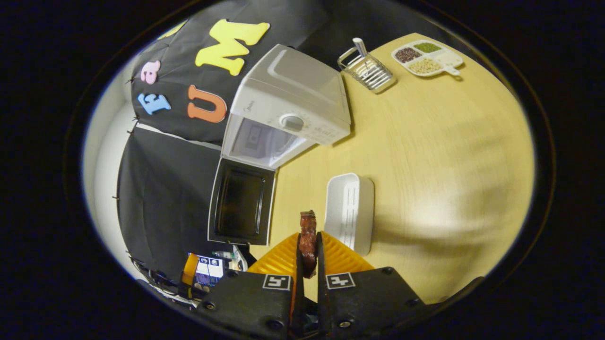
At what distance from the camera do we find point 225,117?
801mm

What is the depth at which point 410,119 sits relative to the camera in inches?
7.57

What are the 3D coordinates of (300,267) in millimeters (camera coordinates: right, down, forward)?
(-3, 70, 81)

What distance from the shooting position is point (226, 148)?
450 millimetres

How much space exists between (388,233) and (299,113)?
0.850 ft

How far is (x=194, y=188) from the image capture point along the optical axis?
0.972 m

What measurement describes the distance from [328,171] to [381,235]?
0.656 feet

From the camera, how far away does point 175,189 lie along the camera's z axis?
3.052 ft

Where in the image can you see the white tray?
[350,210]

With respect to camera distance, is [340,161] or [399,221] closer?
[399,221]

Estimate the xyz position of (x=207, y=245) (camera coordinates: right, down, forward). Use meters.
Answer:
(-0.871, 0.737, 1.003)

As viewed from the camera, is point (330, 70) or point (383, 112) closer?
point (383, 112)

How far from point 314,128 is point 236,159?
0.365m

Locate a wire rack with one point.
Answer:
(368, 71)

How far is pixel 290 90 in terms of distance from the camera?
0.214 metres

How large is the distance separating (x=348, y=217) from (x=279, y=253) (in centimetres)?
18.4

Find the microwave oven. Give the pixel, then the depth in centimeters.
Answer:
(288,106), 22.1 centimeters

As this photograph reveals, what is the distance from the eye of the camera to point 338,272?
7.1 centimetres

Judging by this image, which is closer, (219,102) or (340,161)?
(340,161)

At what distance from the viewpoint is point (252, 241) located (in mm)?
480
